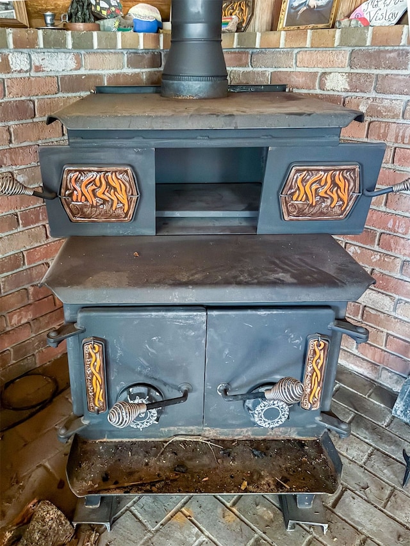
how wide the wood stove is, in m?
0.76 meters
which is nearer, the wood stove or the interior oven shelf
The wood stove
